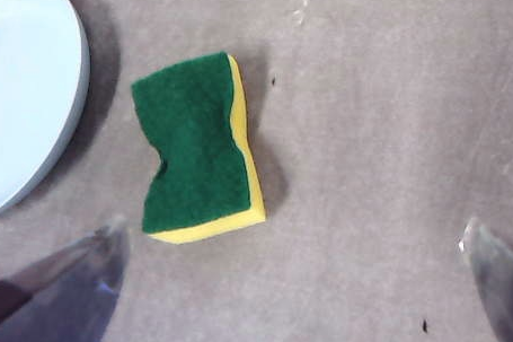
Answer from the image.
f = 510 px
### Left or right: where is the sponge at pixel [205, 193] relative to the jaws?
left

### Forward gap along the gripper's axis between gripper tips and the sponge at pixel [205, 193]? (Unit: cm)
13.1

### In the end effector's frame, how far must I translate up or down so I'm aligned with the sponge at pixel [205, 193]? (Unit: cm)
down: 5.7

